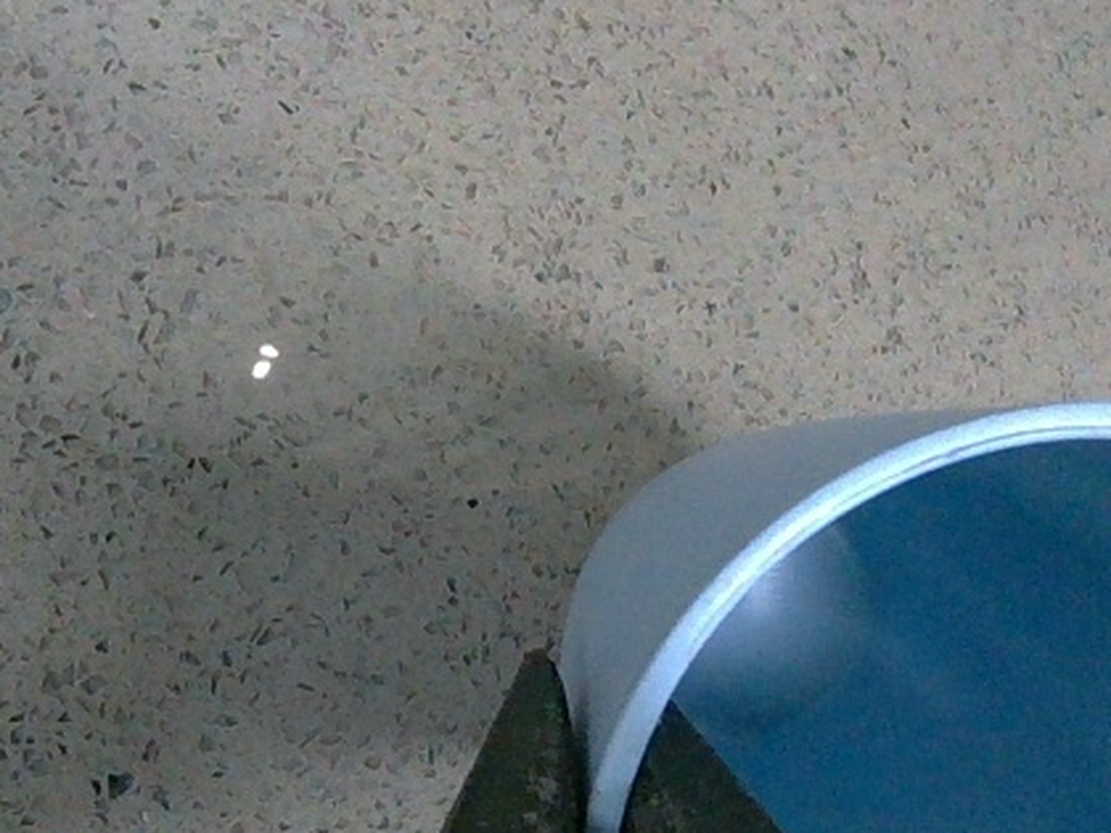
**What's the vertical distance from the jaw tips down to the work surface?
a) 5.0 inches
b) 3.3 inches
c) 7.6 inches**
b)

